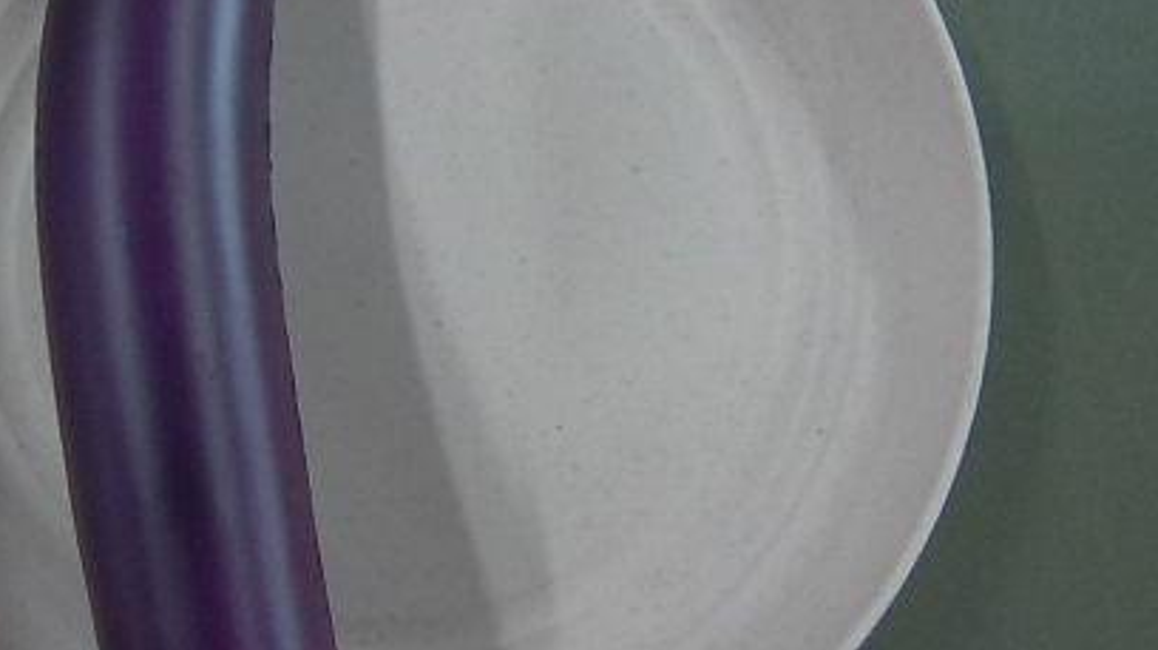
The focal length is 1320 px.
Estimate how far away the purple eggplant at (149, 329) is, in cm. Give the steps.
Physical span ~ 4.0 cm
Edges: (50, 339), (282, 318)
Span in pixels = sqrt((282 - 50)**2 + (339 - 318)**2) = 233 px
Depth = focal length * physical span / span in pixels = 1320 * 4.0 / 233 = 22.7 cm
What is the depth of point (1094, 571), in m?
0.27
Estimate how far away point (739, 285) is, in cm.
27.1
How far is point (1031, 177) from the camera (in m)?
0.28
